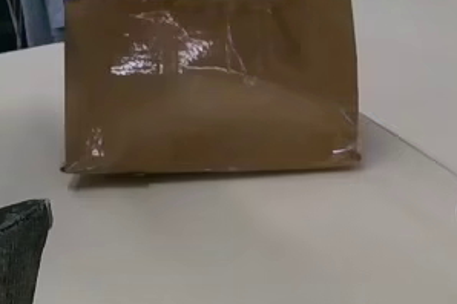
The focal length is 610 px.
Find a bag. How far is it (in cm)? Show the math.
Location: (230, 77)
Opposite edges: (66, 12), (350, 5)
Size in the image = sqrt((350 - 66)^2 + (12 - 5)^2) = 284 px
Real size: about 19.1 cm
Depth = focal length * real size / size in the image = 610 * 19.1 / 284 = 41.0 cm
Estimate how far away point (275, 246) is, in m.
0.352
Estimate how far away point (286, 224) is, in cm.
36.8
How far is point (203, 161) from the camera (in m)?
0.418
